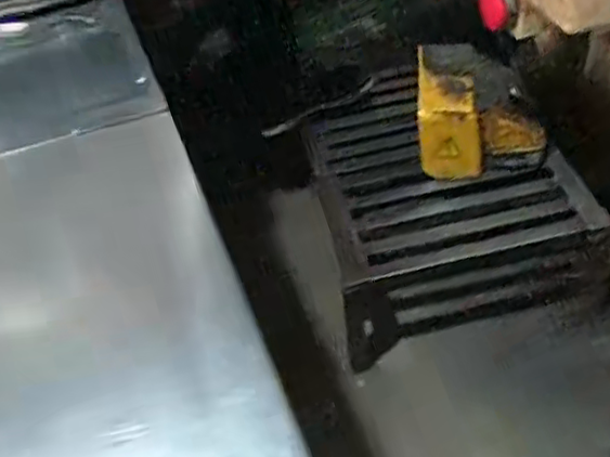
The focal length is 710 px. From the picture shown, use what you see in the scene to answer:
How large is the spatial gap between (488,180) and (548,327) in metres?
0.292

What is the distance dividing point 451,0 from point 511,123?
26.3 centimetres

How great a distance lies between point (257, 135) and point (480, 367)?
63.6 cm

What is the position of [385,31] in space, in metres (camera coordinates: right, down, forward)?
(0.164, -0.402, 1.447)

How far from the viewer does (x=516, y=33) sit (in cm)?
102.6

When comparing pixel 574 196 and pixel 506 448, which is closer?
pixel 574 196

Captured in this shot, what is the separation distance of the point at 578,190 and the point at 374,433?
22.55 inches

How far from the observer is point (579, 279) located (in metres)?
1.251

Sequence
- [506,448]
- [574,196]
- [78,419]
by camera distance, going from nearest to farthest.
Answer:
1. [78,419]
2. [574,196]
3. [506,448]

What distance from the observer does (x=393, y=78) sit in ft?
4.880

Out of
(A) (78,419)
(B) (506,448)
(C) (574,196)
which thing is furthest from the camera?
(B) (506,448)

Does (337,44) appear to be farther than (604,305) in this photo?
Yes

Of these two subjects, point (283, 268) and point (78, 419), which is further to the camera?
point (283, 268)

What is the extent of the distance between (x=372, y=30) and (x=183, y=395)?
1.108m

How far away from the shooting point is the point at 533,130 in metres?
1.265

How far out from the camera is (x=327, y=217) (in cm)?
121.4

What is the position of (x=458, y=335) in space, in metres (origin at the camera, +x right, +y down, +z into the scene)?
(0.279, 0.194, 1.282)

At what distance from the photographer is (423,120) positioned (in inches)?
48.07

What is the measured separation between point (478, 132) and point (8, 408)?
94.4cm

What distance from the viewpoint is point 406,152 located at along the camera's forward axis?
1.336 metres

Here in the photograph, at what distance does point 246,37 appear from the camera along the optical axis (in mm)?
1190

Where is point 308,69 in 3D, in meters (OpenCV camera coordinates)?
(0.007, -0.319, 1.424)

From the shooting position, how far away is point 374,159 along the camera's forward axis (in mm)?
1318
